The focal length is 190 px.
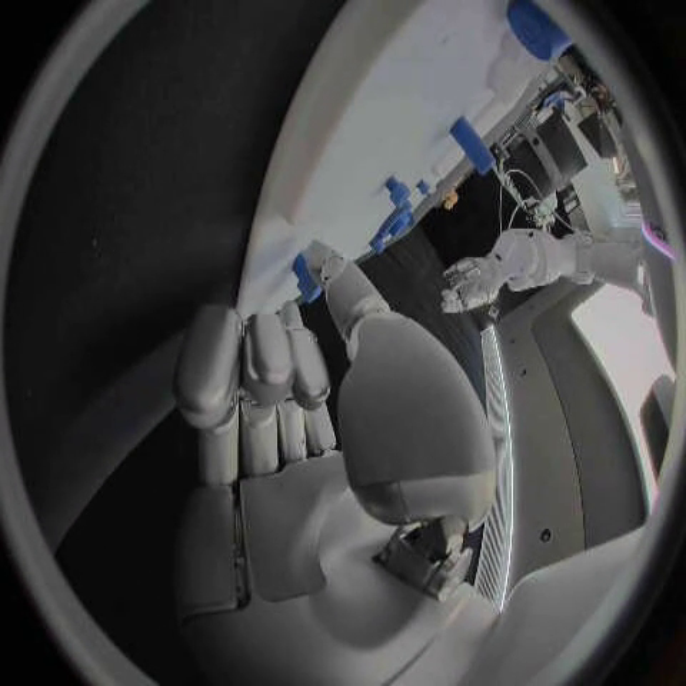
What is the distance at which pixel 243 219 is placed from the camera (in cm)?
7.5

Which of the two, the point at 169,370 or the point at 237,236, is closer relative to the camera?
the point at 237,236

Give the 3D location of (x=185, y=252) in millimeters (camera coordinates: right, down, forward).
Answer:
(-61, -29, 60)

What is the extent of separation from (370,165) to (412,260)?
186.2 cm

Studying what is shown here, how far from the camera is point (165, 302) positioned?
0.220 ft

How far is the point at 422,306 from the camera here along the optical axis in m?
1.515

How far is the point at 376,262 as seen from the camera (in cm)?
129.0

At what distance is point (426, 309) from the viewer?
1.547 meters

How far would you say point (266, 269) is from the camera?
114mm

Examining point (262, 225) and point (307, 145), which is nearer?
point (307, 145)

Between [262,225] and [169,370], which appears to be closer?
[262,225]

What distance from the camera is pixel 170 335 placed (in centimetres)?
8.6

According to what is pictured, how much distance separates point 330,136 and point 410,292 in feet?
5.104

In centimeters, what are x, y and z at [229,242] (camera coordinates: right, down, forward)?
(-5.1, -3.8, 7.8)

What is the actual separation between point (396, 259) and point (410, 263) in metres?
0.251

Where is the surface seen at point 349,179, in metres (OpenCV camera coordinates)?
(0.006, -0.060, 0.077)

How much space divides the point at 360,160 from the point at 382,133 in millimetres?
13

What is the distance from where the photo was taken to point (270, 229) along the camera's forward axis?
8.5 cm

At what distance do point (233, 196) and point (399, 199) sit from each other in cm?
9.5

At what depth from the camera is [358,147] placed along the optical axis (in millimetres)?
60

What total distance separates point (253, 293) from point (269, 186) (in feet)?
0.235

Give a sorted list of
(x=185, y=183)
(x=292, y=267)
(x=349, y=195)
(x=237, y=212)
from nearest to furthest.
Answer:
(x=185, y=183), (x=237, y=212), (x=349, y=195), (x=292, y=267)

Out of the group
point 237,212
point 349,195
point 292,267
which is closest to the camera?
point 237,212
